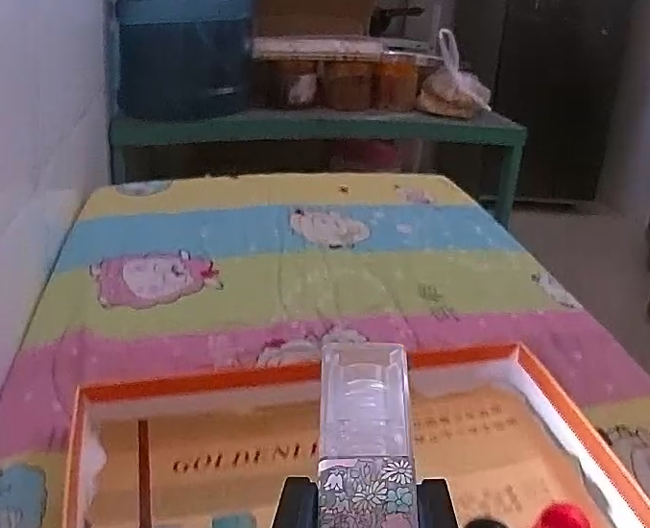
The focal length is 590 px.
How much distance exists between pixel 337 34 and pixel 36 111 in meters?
0.784

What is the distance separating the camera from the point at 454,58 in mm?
1151

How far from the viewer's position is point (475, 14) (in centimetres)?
208.3

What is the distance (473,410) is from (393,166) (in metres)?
1.486

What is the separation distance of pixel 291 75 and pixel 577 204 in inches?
66.76

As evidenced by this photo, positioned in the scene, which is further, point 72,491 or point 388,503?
point 72,491

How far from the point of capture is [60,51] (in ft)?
2.031

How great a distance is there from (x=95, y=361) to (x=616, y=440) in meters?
0.381

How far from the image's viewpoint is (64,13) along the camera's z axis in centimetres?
62.6

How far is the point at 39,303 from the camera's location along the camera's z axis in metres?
0.513

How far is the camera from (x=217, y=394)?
362 millimetres

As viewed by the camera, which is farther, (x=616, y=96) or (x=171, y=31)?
(x=616, y=96)

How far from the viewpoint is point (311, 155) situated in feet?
5.136

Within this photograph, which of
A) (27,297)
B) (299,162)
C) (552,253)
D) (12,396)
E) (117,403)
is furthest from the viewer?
(552,253)

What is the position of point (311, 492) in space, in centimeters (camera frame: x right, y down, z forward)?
(-0.3, 4.5, 11.1)

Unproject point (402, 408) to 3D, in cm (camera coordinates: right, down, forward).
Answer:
(1.7, 3.2, 12.7)

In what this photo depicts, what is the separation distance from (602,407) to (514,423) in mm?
86

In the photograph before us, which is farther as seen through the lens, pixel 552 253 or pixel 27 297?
pixel 552 253

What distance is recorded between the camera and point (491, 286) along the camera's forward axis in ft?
1.824

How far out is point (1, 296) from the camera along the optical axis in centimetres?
41.5

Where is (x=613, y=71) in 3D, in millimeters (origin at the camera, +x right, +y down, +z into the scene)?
(1132, -809, 2097)

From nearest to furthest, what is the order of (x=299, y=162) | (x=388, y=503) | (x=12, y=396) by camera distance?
(x=388, y=503) → (x=12, y=396) → (x=299, y=162)

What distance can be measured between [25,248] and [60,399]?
0.182 meters
